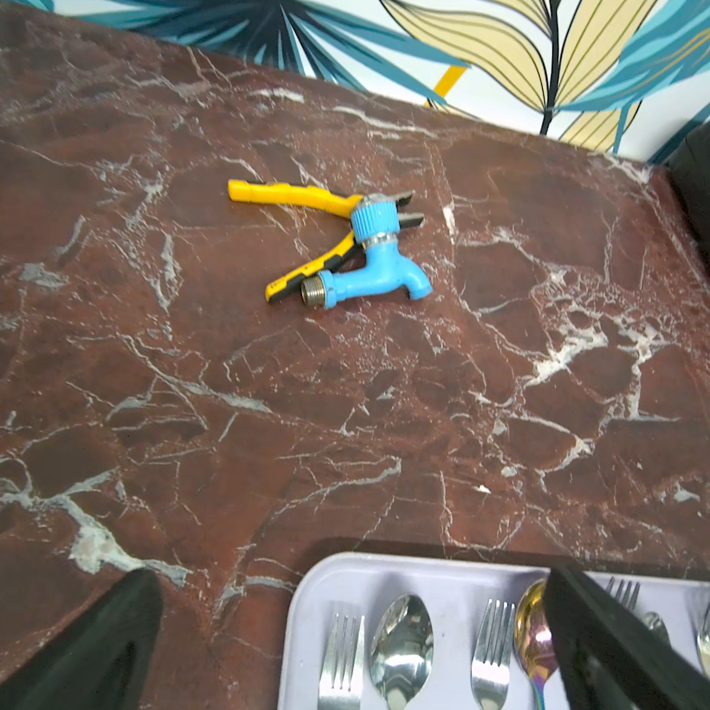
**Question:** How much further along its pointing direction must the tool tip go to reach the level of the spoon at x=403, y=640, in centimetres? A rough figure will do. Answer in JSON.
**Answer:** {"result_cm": 7}

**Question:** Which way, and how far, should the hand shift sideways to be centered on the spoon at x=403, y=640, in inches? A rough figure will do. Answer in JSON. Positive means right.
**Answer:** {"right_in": 1}

